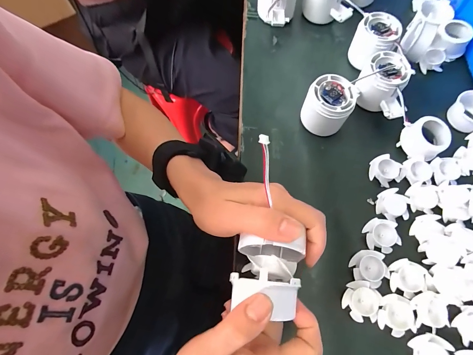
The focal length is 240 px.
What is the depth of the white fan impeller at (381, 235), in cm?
28.5
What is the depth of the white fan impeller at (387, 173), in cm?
31.2
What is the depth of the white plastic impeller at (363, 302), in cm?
26.0
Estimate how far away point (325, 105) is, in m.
0.287
